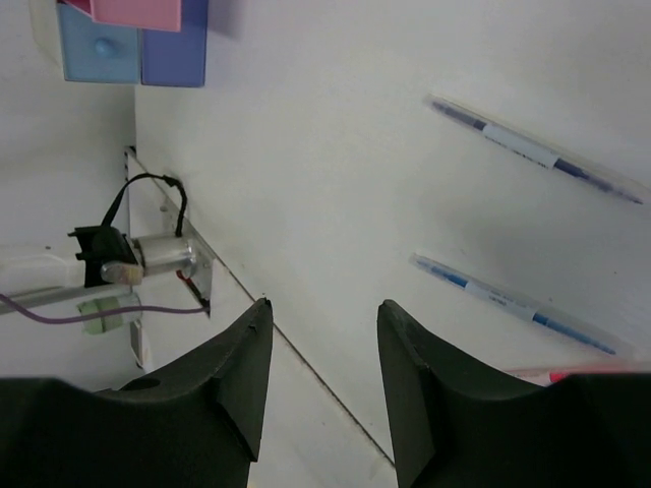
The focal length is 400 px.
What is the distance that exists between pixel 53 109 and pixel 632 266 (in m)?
0.925

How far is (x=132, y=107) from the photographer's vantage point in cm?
83.6

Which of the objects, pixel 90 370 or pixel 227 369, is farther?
pixel 90 370

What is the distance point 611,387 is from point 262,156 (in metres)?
0.451

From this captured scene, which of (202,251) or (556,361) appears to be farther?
(202,251)

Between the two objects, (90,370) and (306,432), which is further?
(90,370)

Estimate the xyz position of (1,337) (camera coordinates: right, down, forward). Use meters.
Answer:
(-0.766, 0.203, 0.915)

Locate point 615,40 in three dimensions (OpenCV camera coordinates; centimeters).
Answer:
(13.8, -10.2, 19.4)

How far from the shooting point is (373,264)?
354mm

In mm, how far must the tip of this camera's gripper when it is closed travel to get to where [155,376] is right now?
77

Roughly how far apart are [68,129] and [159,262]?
0.401 m

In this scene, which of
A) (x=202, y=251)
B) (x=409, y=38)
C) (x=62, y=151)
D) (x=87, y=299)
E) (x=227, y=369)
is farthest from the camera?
(x=87, y=299)

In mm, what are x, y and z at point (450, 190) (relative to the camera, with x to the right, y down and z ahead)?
(82, -41, 280)

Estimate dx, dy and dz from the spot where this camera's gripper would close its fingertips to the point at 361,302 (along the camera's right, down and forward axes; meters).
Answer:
(0.030, 0.028, 0.227)

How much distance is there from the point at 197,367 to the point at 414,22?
0.278 metres

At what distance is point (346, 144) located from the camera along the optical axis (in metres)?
0.350

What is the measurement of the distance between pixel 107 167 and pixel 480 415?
3.265 ft

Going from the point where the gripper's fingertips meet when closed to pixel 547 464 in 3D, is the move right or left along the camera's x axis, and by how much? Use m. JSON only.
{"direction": "right", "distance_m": 0.025}

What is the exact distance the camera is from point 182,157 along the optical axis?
63.5cm

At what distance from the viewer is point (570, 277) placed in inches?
9.07

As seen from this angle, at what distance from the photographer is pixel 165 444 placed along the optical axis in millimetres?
53

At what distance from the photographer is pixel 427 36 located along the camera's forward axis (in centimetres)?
27.0

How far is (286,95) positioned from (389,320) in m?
0.338

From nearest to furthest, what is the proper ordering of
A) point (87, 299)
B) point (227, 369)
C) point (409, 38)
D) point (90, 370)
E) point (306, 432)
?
point (227, 369) → point (409, 38) → point (306, 432) → point (87, 299) → point (90, 370)

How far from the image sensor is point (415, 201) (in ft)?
1.002

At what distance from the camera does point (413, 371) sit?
0.085 m

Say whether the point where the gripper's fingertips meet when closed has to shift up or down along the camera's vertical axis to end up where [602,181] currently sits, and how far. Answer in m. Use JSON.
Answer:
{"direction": "up", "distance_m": 0.057}
